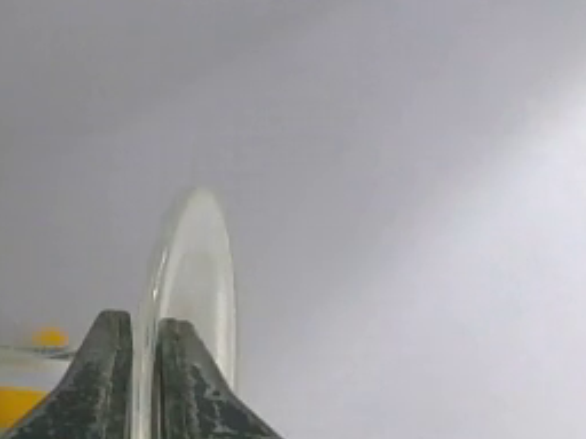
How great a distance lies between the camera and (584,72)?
963 mm

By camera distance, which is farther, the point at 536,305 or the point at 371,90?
the point at 371,90

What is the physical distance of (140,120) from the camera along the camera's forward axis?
3.490 ft

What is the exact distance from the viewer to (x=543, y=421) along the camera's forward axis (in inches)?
35.75

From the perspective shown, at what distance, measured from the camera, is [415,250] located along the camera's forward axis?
0.962 metres

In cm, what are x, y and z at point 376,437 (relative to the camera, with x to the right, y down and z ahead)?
(8.2, 22.1, 93.1)

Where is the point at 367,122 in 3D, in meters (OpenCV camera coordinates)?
(0.078, -0.106, 1.000)

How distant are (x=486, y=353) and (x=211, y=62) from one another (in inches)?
17.58

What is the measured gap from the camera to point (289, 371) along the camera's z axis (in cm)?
96.1

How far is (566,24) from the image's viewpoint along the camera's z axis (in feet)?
3.197

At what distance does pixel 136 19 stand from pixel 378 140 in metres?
0.291

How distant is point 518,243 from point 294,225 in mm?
230

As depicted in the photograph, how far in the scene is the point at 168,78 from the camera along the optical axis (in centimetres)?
105.7

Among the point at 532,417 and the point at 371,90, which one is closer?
the point at 532,417

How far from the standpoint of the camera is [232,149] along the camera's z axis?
3.372 feet

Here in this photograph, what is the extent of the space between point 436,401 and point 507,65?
0.357m

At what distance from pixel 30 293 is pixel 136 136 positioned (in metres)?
0.228

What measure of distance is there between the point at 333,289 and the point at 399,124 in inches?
7.53

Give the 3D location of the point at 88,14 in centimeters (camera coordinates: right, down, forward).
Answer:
(-20.5, -20.6, 87.9)

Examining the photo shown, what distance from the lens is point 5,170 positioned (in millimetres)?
1093
